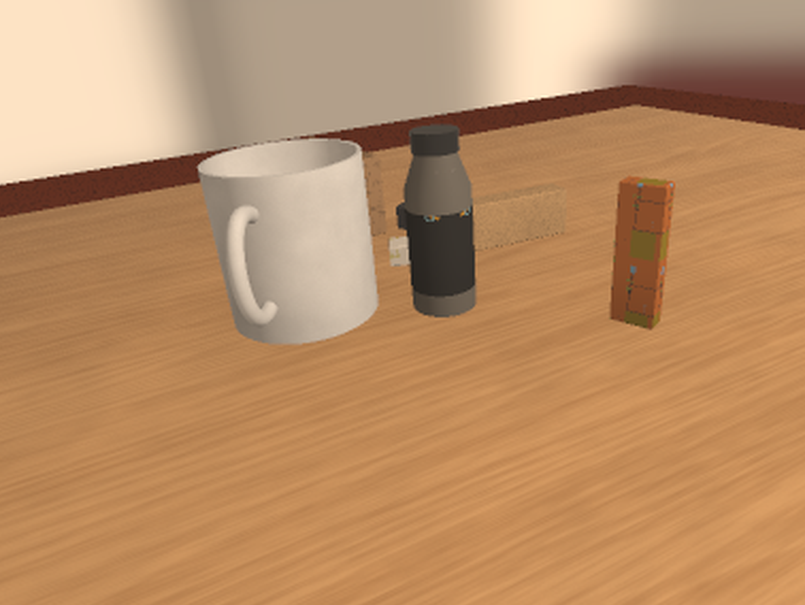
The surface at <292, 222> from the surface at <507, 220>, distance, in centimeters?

20.8 centimetres.

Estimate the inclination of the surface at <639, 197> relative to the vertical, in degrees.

1 degree.

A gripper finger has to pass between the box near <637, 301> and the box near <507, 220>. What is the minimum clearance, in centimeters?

13.9 centimetres.

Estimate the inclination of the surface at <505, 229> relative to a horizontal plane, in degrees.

90 degrees.

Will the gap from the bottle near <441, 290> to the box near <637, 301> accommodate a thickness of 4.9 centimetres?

Yes.

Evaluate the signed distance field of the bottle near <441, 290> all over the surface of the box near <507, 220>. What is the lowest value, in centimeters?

7.1 centimetres.

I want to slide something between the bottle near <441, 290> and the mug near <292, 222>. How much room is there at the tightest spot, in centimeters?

2.4 centimetres.

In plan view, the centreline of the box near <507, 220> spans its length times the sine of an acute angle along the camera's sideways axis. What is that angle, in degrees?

74 degrees.

